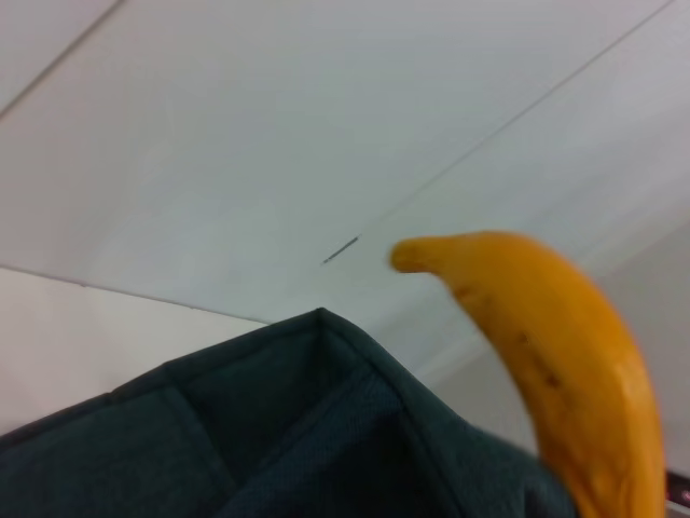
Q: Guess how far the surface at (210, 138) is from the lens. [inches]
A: 16.3
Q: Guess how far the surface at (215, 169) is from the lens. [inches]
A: 17.4
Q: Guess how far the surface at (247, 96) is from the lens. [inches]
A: 15.7
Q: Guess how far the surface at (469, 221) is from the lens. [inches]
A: 30.7
